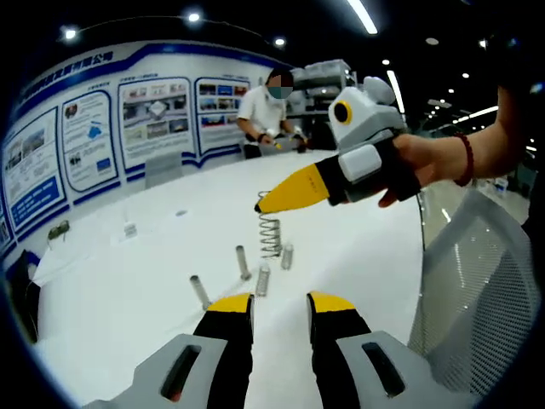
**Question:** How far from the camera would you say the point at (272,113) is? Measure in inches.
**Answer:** 57.8

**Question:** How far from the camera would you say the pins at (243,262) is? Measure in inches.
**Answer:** 9.6

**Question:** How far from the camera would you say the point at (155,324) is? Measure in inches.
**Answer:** 6.6

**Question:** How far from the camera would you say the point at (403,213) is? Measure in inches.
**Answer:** 16.3

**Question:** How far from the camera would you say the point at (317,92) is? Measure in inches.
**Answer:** 128.5

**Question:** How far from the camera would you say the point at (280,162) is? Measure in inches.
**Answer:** 48.0

